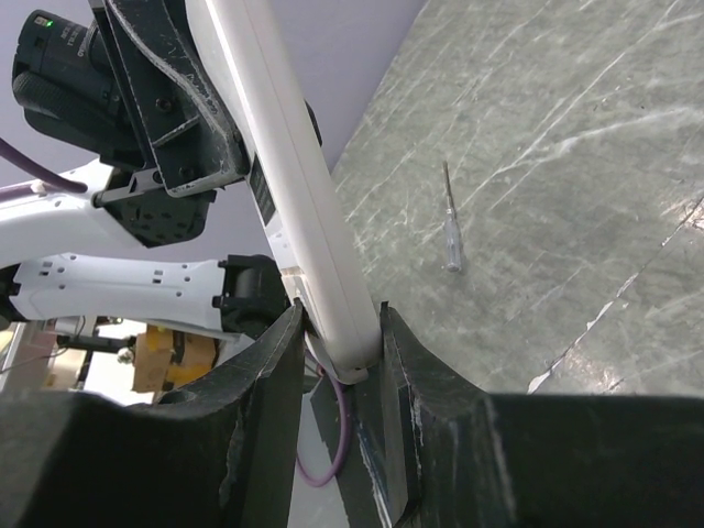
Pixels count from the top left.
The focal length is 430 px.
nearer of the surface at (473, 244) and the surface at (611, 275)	surface at (611, 275)
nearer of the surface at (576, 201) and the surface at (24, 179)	surface at (576, 201)
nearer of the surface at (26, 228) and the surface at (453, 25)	surface at (26, 228)
